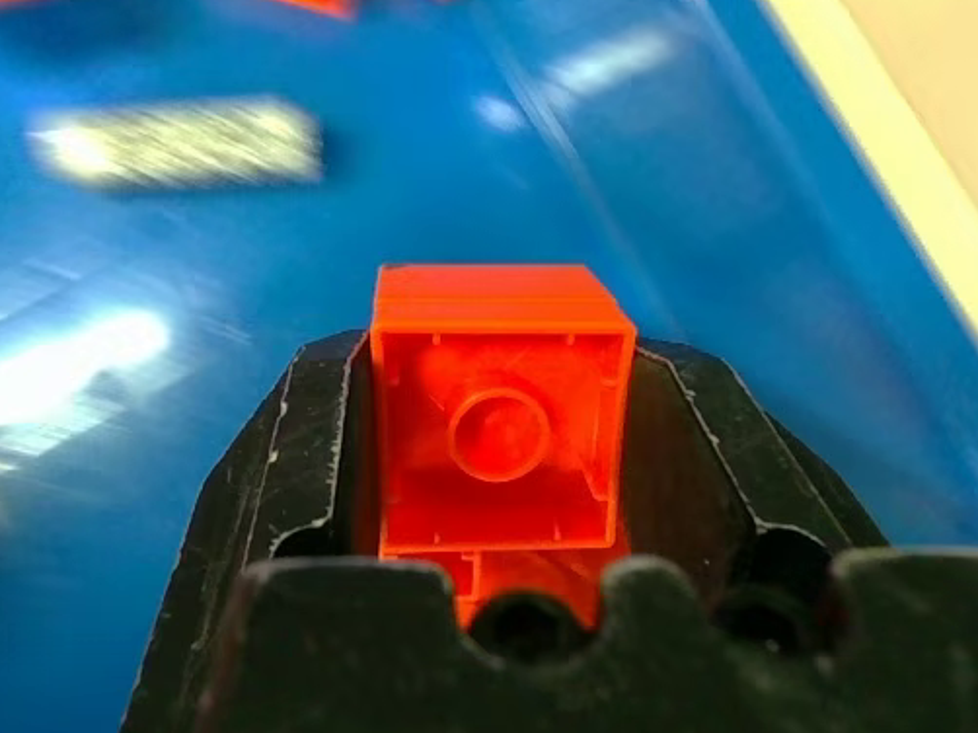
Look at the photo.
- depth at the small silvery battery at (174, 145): 138 mm
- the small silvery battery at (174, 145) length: 52 mm
